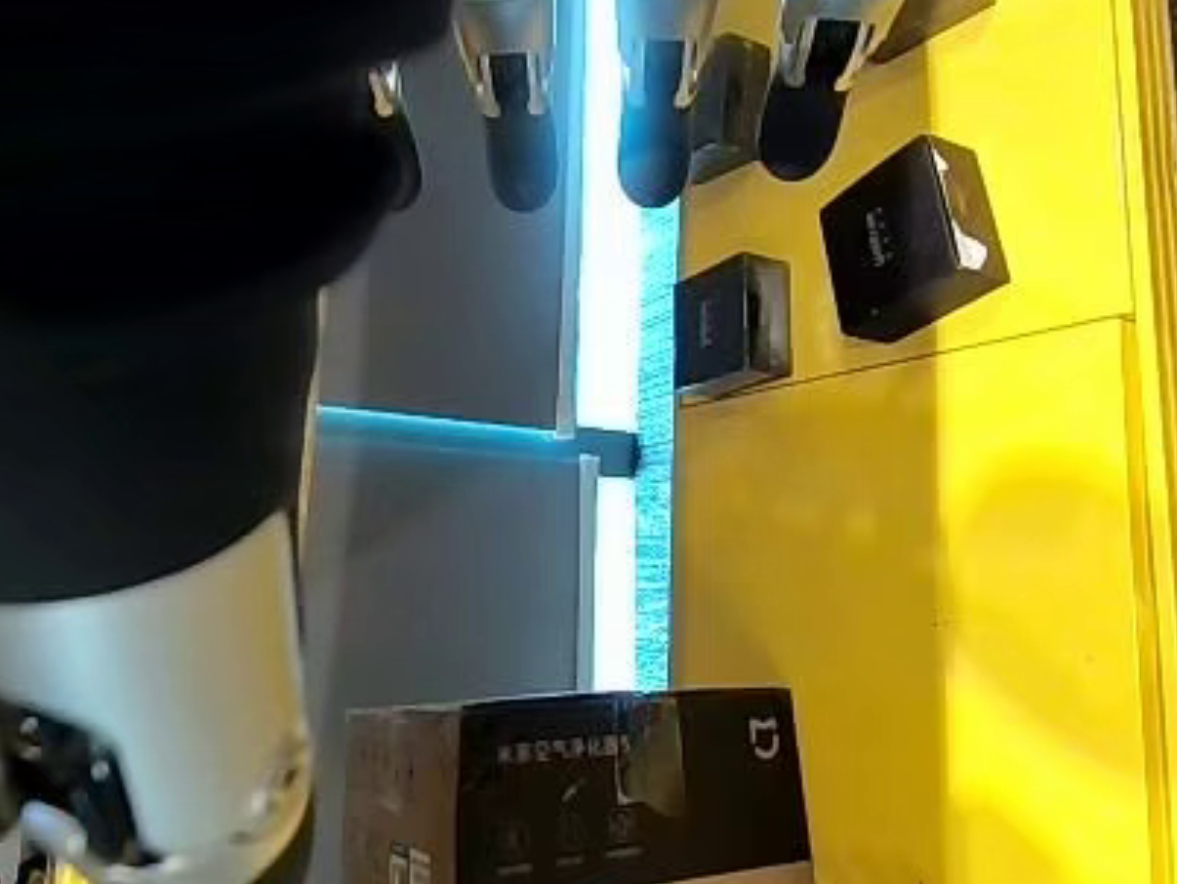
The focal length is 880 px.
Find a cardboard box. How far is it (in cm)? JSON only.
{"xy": [598, 844], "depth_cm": 53.8}
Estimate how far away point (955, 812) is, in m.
0.530
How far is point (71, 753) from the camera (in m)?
0.081
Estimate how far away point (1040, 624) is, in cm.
49.9
